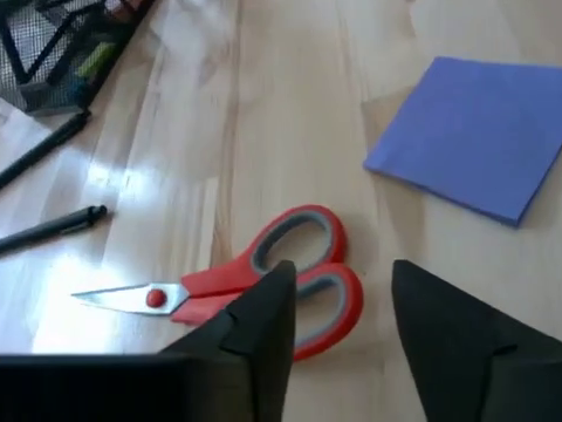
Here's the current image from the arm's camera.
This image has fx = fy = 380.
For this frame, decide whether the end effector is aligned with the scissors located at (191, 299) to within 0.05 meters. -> Nope.
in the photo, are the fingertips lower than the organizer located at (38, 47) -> Yep.
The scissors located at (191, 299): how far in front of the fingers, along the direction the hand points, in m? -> Approx. 0.060 meters.
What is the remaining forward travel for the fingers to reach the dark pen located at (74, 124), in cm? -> Approx. 23.3 centimeters.
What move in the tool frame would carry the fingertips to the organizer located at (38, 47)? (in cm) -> 28.4 centimeters to the left, then 8.4 centimeters up, then 30.5 centimeters forward.
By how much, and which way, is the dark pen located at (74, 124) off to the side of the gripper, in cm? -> 21.9 centimeters to the left.
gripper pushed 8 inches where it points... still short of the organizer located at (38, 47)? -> Yep.
